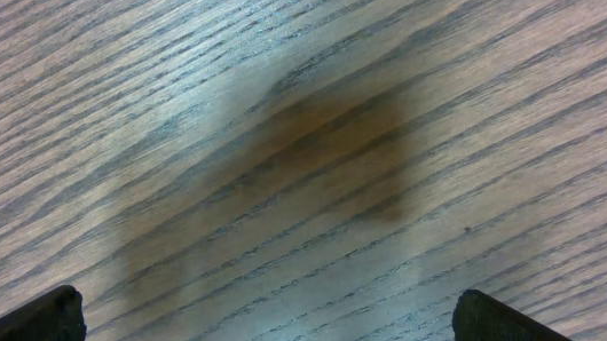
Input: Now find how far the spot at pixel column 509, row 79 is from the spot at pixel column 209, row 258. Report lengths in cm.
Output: 11.2 cm
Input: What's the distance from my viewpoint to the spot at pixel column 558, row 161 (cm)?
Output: 12.3 cm
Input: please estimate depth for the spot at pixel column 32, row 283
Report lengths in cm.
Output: 12.5 cm
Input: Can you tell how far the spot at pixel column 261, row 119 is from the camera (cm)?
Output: 11.7 cm
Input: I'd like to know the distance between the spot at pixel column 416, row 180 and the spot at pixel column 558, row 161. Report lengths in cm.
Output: 4.5 cm
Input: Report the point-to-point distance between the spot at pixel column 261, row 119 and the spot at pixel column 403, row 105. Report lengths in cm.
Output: 4.4 cm
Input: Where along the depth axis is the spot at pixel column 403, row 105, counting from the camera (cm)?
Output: 11.8 cm
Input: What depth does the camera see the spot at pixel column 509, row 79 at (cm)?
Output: 11.7 cm
